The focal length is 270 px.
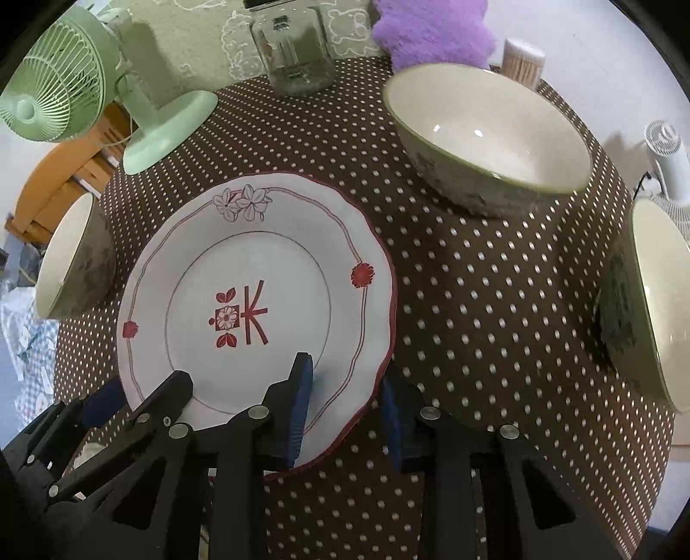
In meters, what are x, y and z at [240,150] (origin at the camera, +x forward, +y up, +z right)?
(0.210, 0.136, -0.097)

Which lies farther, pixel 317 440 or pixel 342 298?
pixel 342 298

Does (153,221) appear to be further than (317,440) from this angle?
Yes

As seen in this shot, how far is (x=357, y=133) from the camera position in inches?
7.63

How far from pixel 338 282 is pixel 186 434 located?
0.10 metres

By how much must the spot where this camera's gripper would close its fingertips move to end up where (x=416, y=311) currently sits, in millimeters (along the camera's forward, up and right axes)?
(11, 28, 38)

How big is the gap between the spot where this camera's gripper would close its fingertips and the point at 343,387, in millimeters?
23

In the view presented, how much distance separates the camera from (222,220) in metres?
0.15

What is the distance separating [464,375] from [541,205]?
0.10 m

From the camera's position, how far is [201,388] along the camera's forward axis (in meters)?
0.13

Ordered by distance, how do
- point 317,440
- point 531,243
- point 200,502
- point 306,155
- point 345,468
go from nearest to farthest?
point 200,502, point 317,440, point 345,468, point 531,243, point 306,155

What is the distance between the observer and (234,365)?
0.14 metres

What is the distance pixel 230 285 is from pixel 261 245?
3.0cm

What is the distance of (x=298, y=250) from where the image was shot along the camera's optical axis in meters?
0.15

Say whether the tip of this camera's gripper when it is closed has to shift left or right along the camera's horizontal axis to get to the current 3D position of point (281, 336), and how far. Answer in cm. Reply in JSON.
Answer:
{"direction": "left", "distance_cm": 3.4}

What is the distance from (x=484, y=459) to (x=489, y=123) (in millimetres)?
195

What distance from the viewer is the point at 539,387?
11.4 cm

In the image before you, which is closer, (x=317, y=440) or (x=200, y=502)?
(x=200, y=502)

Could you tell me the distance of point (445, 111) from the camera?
13.7 cm

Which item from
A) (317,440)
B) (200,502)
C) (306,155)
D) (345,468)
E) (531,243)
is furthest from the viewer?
(306,155)

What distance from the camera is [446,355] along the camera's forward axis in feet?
0.43

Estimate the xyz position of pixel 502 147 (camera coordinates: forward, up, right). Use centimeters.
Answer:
(14.2, 10.4, 11.2)

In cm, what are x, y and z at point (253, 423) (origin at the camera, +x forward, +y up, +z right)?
(7.0, -3.9, -2.7)

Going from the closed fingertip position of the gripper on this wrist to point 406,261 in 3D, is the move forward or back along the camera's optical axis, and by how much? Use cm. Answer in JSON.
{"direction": "forward", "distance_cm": 2.1}

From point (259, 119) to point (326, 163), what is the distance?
0.400ft

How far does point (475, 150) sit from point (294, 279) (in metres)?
0.15

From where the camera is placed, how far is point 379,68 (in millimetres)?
237
